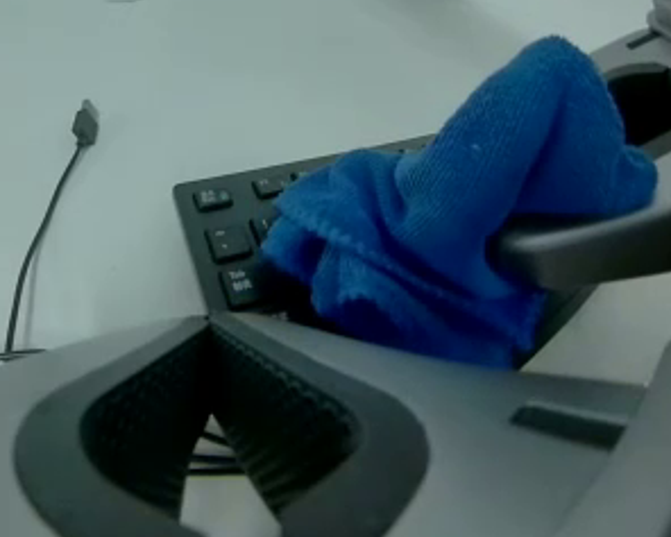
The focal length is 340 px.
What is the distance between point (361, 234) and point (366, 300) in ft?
0.06

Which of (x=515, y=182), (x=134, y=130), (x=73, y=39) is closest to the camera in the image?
(x=515, y=182)

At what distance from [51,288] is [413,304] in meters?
0.14

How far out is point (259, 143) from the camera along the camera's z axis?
19.6cm

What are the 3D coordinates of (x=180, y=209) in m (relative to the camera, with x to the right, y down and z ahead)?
(-0.063, -0.022, 0.132)

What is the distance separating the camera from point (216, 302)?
4.92 inches

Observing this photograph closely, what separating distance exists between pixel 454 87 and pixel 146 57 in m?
0.29

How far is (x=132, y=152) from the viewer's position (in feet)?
0.54

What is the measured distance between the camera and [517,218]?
0.331ft

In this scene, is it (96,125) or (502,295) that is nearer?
(502,295)

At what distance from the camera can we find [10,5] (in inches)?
7.97

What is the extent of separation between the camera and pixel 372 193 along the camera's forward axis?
0.344 ft

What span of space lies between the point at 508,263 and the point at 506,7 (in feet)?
2.57

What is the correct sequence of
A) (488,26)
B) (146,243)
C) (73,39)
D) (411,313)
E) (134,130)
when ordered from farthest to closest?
(488,26), (73,39), (134,130), (146,243), (411,313)

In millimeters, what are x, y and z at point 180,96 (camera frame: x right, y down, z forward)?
(-104, -116, 199)

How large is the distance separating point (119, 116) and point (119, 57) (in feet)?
0.29

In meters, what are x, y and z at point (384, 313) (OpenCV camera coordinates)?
(0.014, 0.013, 0.105)

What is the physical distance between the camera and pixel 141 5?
261mm

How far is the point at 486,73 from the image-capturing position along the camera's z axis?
1.143 feet

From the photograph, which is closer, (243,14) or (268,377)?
(268,377)

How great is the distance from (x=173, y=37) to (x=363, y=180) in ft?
0.88

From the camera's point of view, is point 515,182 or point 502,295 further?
point 502,295

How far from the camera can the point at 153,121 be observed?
180 millimetres
